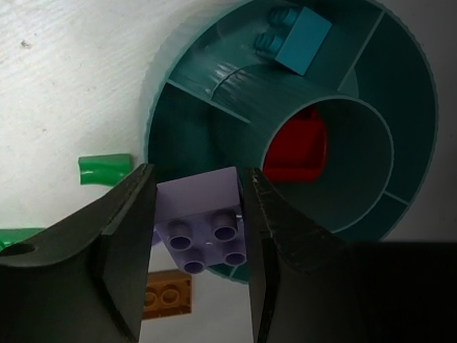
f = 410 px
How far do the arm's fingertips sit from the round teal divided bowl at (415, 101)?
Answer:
13.3 centimetres
